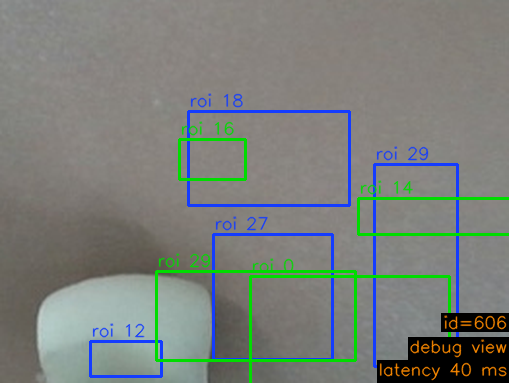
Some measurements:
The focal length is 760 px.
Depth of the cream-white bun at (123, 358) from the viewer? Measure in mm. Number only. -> 140
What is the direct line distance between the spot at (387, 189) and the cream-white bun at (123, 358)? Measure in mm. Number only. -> 76
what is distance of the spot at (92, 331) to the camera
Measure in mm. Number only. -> 142
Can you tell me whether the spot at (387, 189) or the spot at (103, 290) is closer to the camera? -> spot at (103, 290)
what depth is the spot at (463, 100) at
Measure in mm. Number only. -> 183
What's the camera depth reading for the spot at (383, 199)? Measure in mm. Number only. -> 182
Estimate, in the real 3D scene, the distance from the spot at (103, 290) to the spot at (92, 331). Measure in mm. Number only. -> 10
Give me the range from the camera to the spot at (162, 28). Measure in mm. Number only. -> 171
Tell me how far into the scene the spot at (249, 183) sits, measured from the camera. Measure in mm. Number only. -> 177
